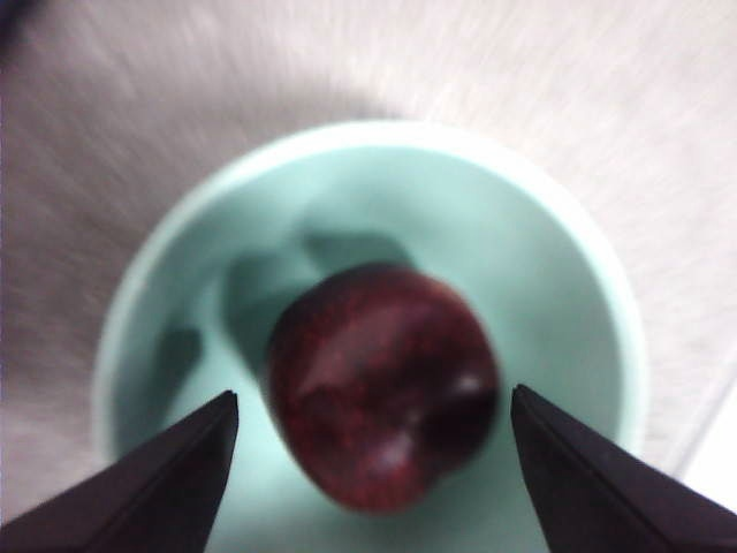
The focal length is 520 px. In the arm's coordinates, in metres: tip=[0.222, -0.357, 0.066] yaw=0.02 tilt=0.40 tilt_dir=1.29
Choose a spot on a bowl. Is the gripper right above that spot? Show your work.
Bowl: pixel (326, 201)
Spot straight below the gripper: (381, 402)
Gap right in the picture: about -0.012 m
Gap up in the picture: about 0.051 m
Picture right, in the arm's axes = (cos(yaw), sin(yaw)) = (cos(0.02), sin(0.02)) = (1.000, 0.020)
Picture up, in the arm's axes = (-sin(yaw), cos(yaw)) = (-0.020, 1.000)
Move = gap right * picture right + gap up * picture up = -0.012 * (1.000, 0.020) + 0.051 * (-0.020, 1.000) = (-0.013, 0.051) m
Target = tip + move = (0.222, -0.357) + (-0.013, 0.051) = (0.209, -0.306) m
Distance to move = sqrt((-0.013)^2 + 0.051^2) = 0.053 m
Lined up (within 0.02 m)? 0.053 >= 0.02, so no
